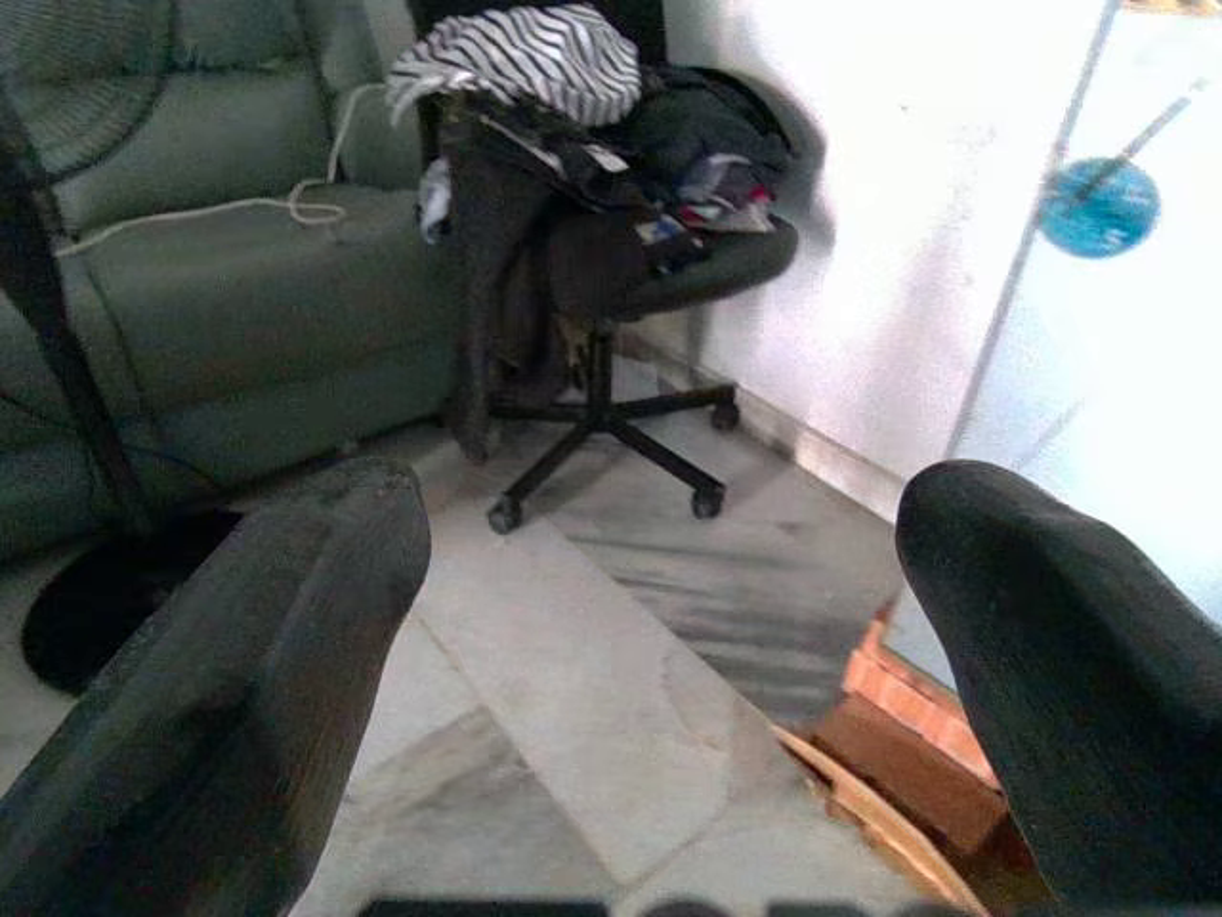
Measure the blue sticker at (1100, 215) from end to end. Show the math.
True span ≈ 6.6 cm
Edge pixels: (1100, 159), (1100, 256)
Span in the image = 256 − 159 = 97 px
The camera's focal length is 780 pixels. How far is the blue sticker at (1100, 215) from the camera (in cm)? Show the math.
Depth = focal length × true span / span in the image = 780 × 6.6 / 97 = 53.1 cm
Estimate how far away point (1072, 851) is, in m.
0.072
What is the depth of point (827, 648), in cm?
108.8
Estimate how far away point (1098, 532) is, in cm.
7.6
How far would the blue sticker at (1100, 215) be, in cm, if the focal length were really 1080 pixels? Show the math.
Depth = focal length × true span / span in the image = 1080 × 6.6 / 97 = 73.5 cm
